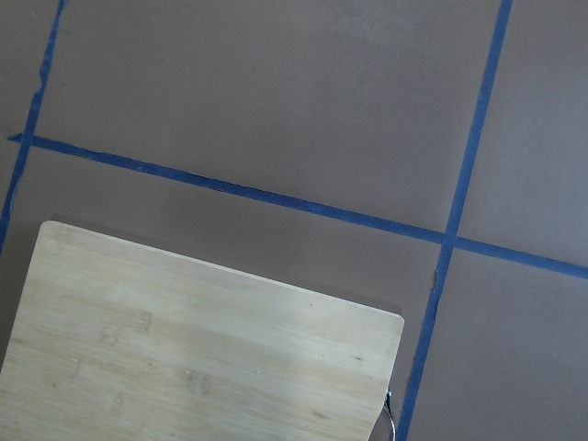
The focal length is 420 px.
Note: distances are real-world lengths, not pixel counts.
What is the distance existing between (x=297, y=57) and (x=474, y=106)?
0.553 feet

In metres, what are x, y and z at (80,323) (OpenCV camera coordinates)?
(-0.192, 0.094, 0.379)

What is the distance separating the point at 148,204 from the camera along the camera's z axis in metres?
0.40

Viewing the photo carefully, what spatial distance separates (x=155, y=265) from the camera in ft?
1.25

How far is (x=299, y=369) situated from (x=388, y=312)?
92 mm

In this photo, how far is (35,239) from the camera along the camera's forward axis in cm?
39.8

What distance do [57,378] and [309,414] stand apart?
0.23 metres

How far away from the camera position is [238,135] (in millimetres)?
395

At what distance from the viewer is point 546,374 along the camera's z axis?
37.4 cm

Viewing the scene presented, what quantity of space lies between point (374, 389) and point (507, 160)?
0.24 meters

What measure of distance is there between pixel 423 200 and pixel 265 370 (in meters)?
0.21

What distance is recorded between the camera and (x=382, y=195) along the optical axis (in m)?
0.39

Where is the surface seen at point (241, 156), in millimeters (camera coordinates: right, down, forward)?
(-50, -58, 394)

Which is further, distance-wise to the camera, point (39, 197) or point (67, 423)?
point (39, 197)

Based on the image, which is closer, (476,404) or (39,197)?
(476,404)

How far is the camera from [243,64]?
1.305 ft

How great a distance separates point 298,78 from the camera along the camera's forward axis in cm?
39.5

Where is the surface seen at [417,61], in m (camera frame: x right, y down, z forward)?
(0.113, -0.145, 0.391)

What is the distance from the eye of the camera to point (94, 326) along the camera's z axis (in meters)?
0.38

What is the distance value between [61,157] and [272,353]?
26.9 centimetres
